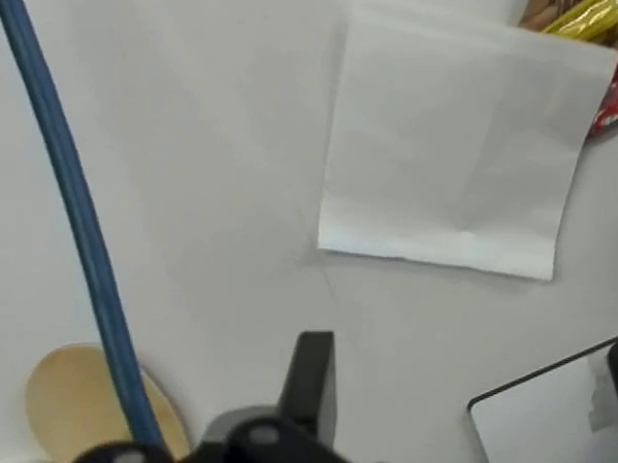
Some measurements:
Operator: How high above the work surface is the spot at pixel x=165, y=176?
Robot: roughly 0.000 m
